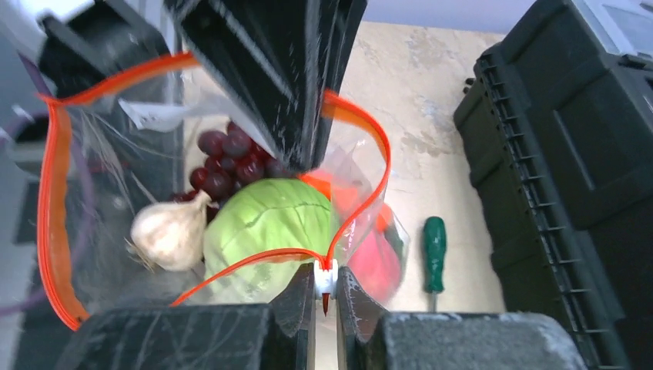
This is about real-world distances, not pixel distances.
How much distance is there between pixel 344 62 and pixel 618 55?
0.32 meters

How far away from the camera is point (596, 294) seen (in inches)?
10.33

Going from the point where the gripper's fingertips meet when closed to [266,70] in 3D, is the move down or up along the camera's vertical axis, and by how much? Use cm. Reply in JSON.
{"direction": "up", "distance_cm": 8.3}

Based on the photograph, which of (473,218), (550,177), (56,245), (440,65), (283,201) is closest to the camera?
(56,245)

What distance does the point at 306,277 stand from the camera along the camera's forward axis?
0.12 meters

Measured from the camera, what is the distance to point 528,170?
339 mm

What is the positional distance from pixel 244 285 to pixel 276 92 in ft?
0.40

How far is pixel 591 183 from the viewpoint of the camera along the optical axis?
0.931ft

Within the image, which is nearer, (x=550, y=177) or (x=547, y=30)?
(x=550, y=177)

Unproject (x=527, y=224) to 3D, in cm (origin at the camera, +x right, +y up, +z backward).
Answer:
(19.2, -3.5, -32.6)

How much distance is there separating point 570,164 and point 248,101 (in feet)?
0.99

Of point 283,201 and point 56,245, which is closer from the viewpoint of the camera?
point 56,245

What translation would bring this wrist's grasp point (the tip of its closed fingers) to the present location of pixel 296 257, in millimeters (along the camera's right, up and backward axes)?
(-19, -4, -51)

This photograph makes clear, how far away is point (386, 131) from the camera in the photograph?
478 millimetres

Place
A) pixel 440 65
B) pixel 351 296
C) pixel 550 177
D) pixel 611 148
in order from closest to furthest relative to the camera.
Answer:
pixel 351 296, pixel 611 148, pixel 550 177, pixel 440 65

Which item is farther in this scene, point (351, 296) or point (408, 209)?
point (408, 209)

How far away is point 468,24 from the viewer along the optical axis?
2.263 ft

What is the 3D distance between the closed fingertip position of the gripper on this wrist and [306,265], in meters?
0.01

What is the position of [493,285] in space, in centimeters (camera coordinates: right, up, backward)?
(18.9, -11.3, -38.8)

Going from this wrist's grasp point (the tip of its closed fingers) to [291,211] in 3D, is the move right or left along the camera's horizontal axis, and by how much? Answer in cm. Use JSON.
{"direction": "left", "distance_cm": 2.3}

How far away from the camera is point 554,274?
0.28 meters

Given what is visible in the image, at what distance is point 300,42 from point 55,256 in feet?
0.49

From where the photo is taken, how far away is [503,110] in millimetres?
383

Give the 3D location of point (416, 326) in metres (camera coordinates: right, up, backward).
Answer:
(0.009, -0.014, -0.033)

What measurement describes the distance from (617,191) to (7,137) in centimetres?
56.0

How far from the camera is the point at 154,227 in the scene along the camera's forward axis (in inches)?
8.29

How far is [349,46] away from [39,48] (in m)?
0.24
